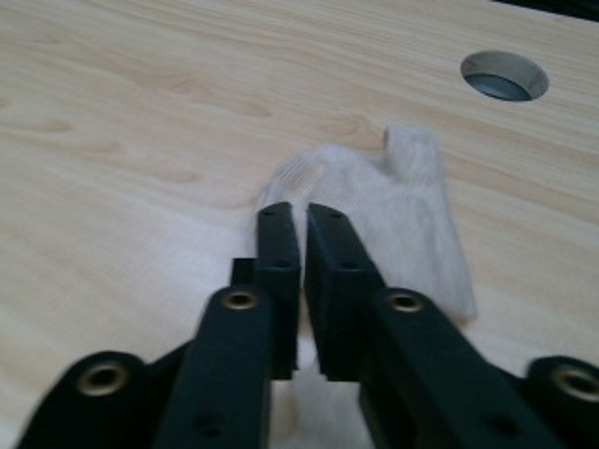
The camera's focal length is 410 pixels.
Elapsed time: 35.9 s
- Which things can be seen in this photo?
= A black gripper, a pale piece of fabric and a wood-grain surface with a round hole are in view.
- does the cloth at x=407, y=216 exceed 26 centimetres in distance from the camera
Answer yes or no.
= no
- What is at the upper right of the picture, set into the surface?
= A round hole
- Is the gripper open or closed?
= The gripper is closed or very nearly closed.
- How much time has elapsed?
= The elapsed time is 35.9 s.
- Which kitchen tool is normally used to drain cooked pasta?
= A colander is normally used to drain cooked pasta.
